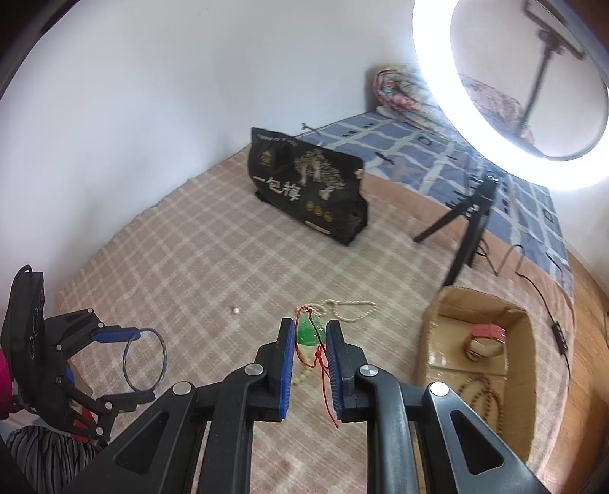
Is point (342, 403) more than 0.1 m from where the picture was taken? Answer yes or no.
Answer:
No
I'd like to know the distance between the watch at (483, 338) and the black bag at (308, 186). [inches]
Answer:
Roughly 13.3 in.
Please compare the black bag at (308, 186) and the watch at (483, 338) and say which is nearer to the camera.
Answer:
The watch, by the look of it.
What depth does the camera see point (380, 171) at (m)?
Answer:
Depth: 0.553 m.
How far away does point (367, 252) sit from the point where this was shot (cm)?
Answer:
37.1 cm or so.
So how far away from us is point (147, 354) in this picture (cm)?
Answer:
26.5 cm from the camera.
